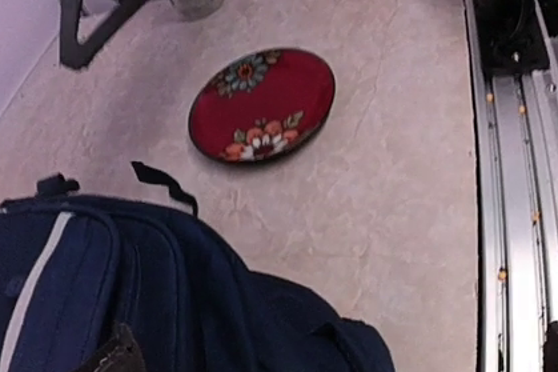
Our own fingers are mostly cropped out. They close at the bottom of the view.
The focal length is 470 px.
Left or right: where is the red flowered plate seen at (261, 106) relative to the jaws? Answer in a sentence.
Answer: To line up with the red flowered plate, the gripper must shift left.
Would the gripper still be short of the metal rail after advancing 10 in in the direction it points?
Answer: No
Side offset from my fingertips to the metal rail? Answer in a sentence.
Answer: The TCP must translate sideways to align with the metal rail, by 5.9 in to the right.
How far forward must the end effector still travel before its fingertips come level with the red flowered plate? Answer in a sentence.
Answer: The axial distance from the jaws to the red flowered plate is 15.2 in.
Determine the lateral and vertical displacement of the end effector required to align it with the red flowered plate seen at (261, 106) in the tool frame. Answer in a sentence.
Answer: The sideways and vertical offset from the gripper's axis to the red flowered plate seen at (261, 106) is 3.1 in to the left and 4.1 in down.
